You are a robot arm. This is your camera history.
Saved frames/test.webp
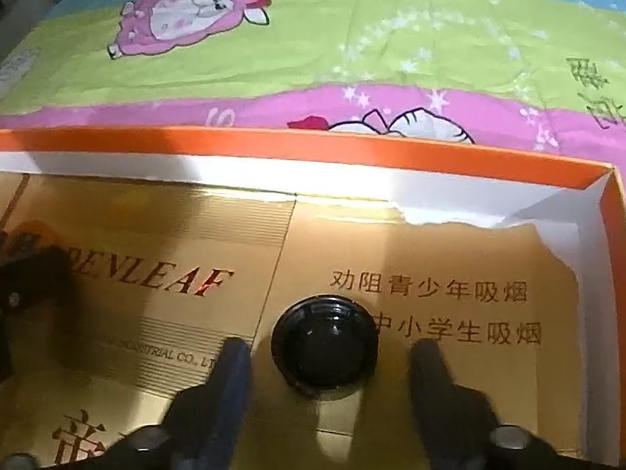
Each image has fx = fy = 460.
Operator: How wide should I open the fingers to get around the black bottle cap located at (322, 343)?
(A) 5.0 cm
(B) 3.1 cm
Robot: B
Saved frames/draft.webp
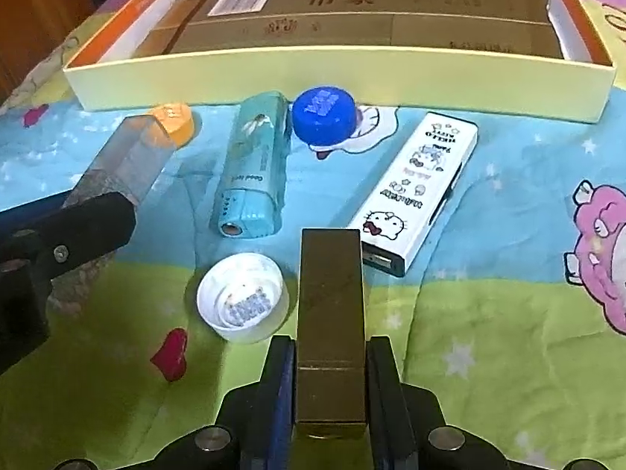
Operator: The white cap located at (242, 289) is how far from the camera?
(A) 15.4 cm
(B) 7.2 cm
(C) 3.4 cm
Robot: A
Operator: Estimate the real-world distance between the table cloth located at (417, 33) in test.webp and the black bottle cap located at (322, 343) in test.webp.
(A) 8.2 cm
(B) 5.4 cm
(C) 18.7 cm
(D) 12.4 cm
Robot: C
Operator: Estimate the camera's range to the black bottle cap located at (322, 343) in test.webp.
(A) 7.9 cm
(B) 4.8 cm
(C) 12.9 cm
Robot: C
